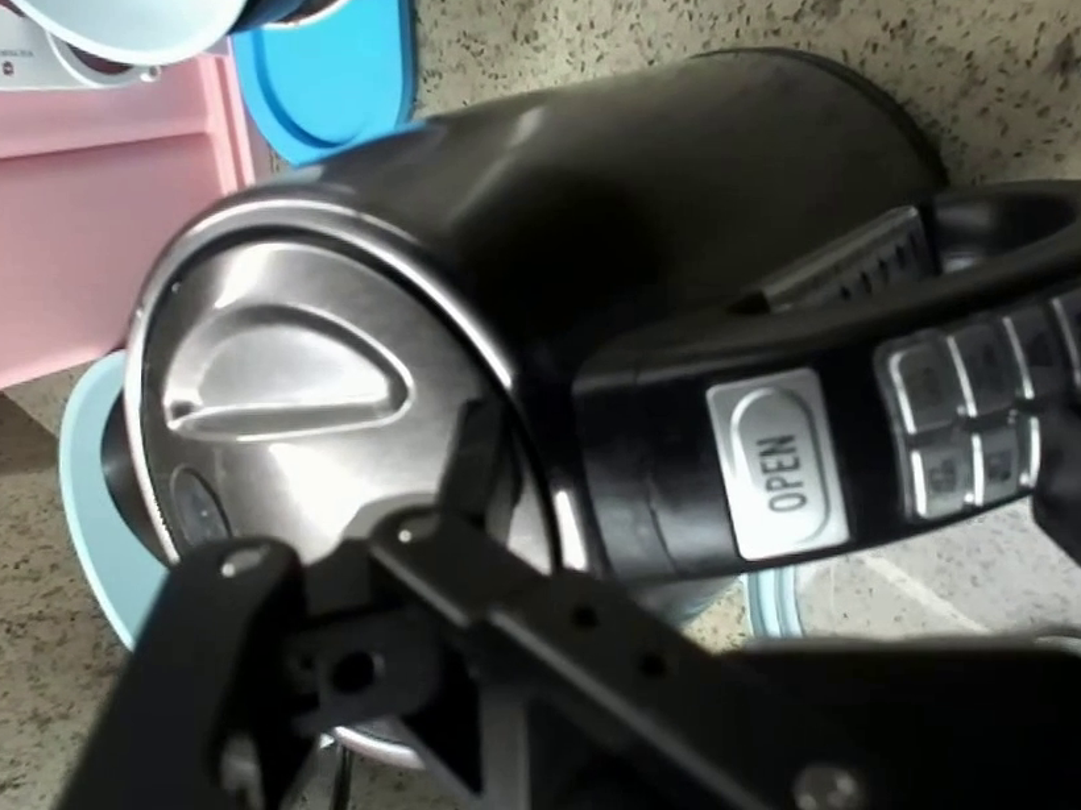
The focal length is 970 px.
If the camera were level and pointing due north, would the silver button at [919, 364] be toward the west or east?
east

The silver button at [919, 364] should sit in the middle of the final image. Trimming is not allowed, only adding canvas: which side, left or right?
right

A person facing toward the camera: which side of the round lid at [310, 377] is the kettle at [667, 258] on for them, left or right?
left

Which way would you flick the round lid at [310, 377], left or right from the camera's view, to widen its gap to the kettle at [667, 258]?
left

